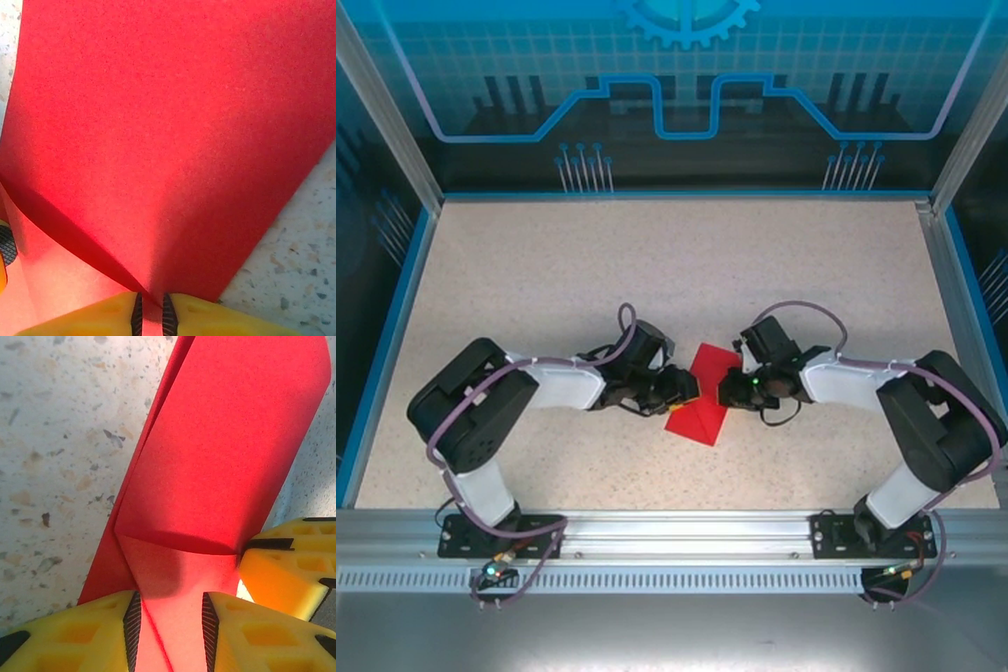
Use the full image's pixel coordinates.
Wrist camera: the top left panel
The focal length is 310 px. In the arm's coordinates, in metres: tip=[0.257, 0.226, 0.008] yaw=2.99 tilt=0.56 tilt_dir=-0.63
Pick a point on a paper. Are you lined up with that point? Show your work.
Paper: pixel (172, 134)
Going straight down, the gripper lands at: (157, 303)
Gap right in the image ≈ 0.005 m
Gap up in the image ≈ 0.051 m
Image right, in the arm's axes = (cos(yaw), sin(yaw)) = (cos(2.99), sin(2.99)) = (-0.989, 0.151)
Image up, in the arm's axes = (-sin(yaw), cos(yaw)) = (-0.151, -0.989)
Move = gap right * image right + gap up * image up = 0.005 * (-0.989, 0.151) + 0.051 * (-0.151, -0.989) = (-0.013, -0.050) m
New position = tip + move = (0.257, 0.226) + (-0.013, -0.050) = (0.244, 0.176) m
Length of the move = sqrt((-0.013)^2 + (-0.050)^2) = 0.052 m
Lined up (within 0.02 m)? 0.052 >= 0.02, so no
